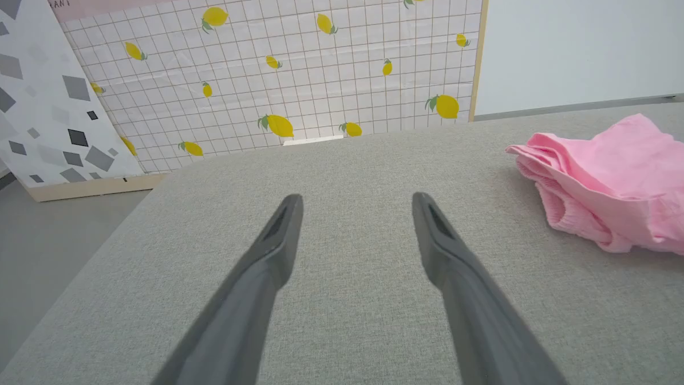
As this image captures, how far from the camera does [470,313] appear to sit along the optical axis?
2.66 inches

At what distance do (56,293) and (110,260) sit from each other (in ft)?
2.44

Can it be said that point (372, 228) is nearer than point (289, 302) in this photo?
No

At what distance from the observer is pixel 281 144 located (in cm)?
102.9

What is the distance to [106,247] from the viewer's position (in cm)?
35.5

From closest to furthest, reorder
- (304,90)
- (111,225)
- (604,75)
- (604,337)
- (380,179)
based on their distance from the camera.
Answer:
1. (604,337)
2. (380,179)
3. (304,90)
4. (111,225)
5. (604,75)

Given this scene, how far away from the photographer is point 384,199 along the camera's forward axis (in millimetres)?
325

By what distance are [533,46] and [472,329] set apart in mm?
1331

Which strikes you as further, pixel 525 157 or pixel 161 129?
pixel 161 129

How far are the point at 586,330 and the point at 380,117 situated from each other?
873 mm

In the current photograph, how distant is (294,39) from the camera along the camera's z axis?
829 millimetres

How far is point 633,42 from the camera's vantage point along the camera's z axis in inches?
39.94

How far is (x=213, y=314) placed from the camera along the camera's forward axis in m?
0.06

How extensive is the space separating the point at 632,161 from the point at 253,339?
37.0 centimetres

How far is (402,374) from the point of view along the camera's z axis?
0.19m

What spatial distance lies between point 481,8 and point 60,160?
62.60 inches

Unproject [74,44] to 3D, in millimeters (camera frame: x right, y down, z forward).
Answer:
(-824, -455, 810)

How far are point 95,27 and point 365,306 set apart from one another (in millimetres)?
1104

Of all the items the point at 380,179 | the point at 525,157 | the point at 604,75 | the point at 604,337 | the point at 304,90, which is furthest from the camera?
the point at 604,75

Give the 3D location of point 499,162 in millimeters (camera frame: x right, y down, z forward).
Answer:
(204, -39, 355)

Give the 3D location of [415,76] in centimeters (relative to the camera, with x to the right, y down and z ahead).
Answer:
(24.0, -38.4, 90.3)

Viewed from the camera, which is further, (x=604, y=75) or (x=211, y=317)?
(x=604, y=75)

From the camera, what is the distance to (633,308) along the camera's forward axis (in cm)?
19.9
